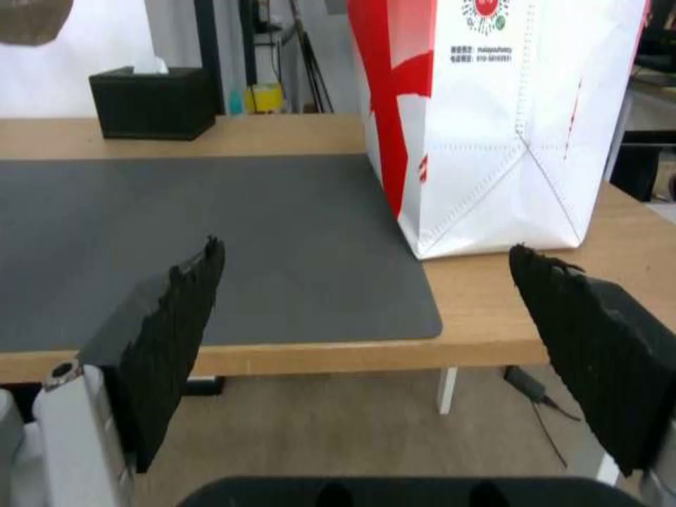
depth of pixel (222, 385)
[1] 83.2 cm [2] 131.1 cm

2

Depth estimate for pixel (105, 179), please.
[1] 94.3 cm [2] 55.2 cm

2

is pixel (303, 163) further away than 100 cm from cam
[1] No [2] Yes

1

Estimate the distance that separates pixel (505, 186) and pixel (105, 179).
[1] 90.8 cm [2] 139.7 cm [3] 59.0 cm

3

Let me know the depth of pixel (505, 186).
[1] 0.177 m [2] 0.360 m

2

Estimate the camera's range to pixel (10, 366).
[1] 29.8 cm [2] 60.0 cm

1

